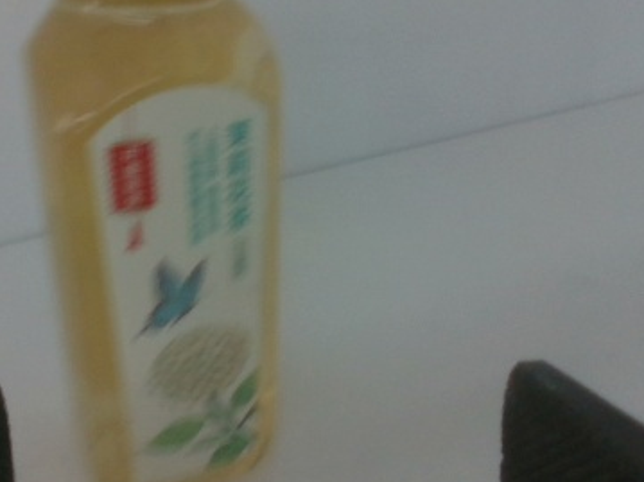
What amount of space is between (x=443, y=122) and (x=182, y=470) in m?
0.281

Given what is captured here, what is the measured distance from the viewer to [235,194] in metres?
0.196

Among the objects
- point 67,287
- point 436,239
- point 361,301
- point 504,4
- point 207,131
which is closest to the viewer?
point 207,131

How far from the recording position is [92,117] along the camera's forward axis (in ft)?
0.575

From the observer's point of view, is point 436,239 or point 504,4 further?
point 504,4

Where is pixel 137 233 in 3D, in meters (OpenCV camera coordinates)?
(-0.044, -0.002, 0.192)

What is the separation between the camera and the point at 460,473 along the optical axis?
271mm

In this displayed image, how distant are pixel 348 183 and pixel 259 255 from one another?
8.76 inches

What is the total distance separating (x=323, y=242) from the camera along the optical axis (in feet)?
1.258

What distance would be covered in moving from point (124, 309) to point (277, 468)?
0.090 m

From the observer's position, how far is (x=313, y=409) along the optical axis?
29.1cm

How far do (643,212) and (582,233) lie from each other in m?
0.039

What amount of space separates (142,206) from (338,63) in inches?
9.37

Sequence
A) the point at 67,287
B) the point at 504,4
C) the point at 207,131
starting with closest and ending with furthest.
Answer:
the point at 207,131 → the point at 67,287 → the point at 504,4

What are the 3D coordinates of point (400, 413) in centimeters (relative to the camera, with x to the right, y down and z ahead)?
(2.7, 6.0, 29.3)

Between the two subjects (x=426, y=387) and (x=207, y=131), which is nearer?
(x=207, y=131)

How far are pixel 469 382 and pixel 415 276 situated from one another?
0.067 metres

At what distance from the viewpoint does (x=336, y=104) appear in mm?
419

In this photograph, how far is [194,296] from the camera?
20.6cm

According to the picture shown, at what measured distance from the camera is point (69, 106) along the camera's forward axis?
176 mm

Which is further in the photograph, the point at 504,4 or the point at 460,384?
the point at 504,4

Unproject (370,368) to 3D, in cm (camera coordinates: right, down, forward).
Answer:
(1.8, 4.8, 31.1)

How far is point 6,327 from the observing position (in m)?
0.311
